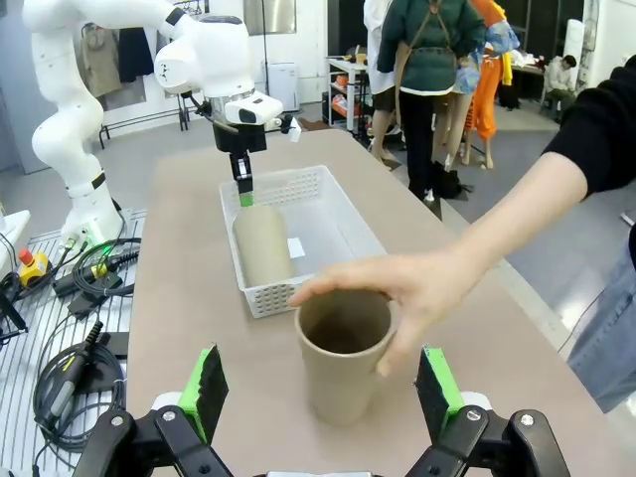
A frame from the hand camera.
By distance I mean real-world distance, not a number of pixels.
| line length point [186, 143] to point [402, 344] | 3.56 m |
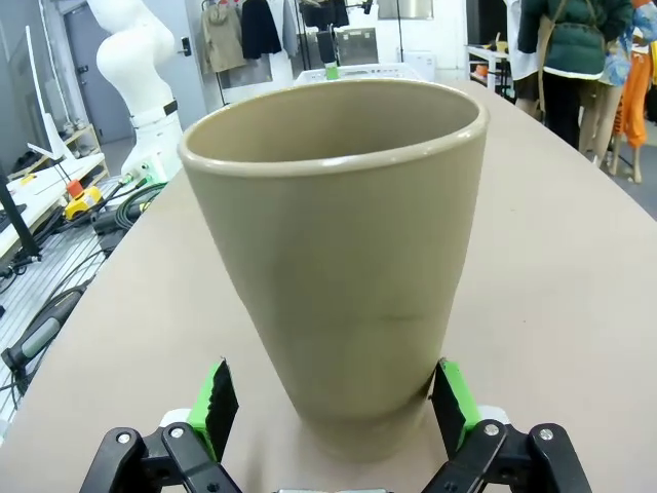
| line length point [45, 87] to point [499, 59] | 3.96 m |
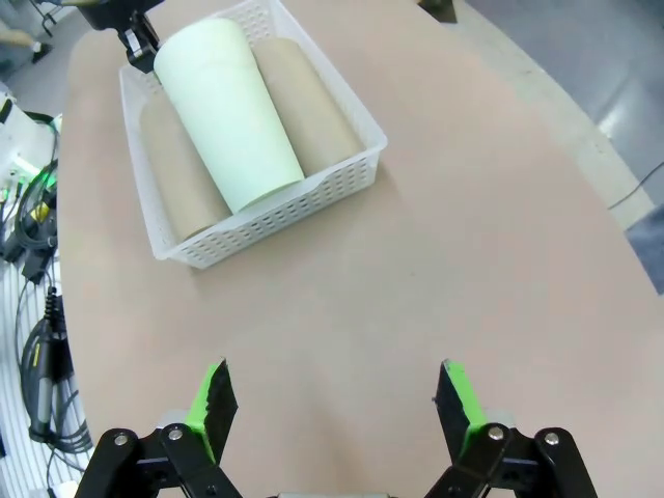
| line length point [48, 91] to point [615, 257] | 3.20 m |
